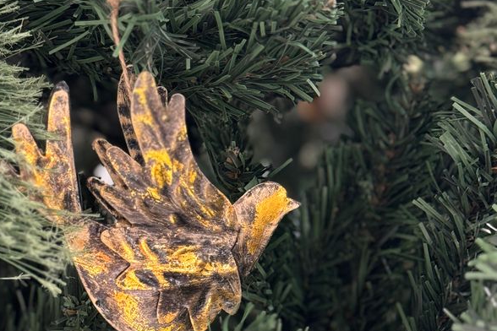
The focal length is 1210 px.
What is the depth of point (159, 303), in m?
0.415
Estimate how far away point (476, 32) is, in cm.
49.9
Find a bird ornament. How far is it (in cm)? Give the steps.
Location: (150, 214)
Edges: (63, 83), (215, 316)
Apparent size = sqrt((215 - 63)^2 + (316 - 83)^2) = 278 px
True size: about 9.5 cm
Depth = focal length * true size / apparent size = 1210 * 9.5 / 278 = 41.3 cm
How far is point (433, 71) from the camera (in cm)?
50.1
